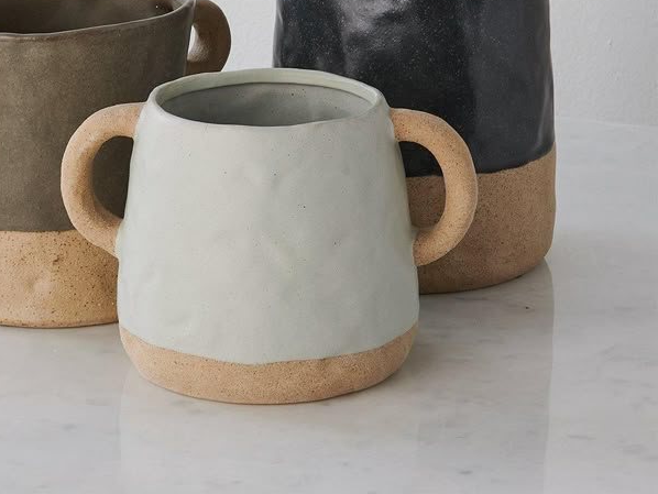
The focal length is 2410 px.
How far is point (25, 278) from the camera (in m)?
1.26
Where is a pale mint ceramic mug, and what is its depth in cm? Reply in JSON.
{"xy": [266, 231], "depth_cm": 114.2}
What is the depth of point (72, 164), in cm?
118.9
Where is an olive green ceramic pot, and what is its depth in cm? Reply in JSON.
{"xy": [29, 120], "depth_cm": 123.6}
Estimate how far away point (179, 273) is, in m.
1.16
